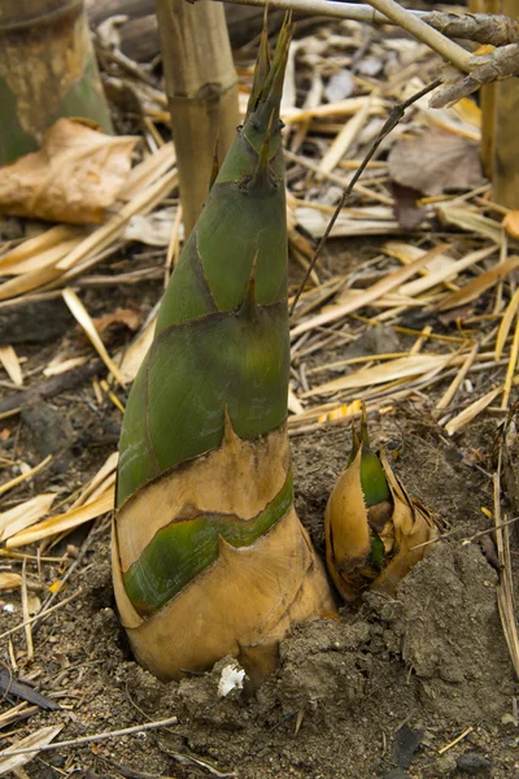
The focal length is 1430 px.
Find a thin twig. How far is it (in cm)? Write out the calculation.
Pixel: (358, 173)
Edges: (291, 313), (436, 79)
Size in the image = sqrt((436 - 291)^2 + (313 - 79)^2) = 275 px
Real size ≈ 13.2 cm
Distance from the camera = focal length * real size / size in the image = 1430 * 13.2 / 275 = 68.6 cm
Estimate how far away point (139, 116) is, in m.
1.367
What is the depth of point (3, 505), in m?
0.940
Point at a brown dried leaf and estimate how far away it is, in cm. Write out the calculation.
Pixel: (436, 162)
Edges: (389, 160), (480, 165)
Size in the image = sqrt((480 - 389)^2 + (165 - 160)^2) = 91 px
Real size ≈ 8.0 cm
Distance from the camera = focal length * real size / size in the image = 1430 * 8.0 / 91 = 125.7 cm
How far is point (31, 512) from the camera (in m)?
0.924
